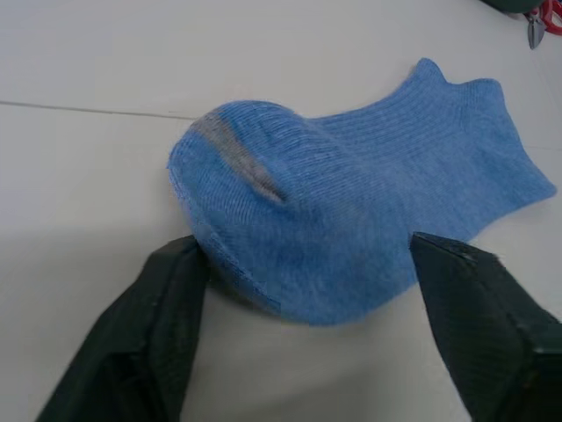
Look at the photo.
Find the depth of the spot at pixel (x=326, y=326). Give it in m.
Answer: 0.102 meters.
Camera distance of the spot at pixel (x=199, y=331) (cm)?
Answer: 8.9 centimeters.
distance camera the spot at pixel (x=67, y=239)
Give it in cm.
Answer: 9.1 centimeters.
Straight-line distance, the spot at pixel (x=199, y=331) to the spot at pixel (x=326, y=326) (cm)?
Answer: 3.7 centimeters.
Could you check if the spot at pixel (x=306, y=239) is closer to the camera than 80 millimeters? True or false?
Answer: False.
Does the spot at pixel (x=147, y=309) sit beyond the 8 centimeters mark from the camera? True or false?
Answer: False.
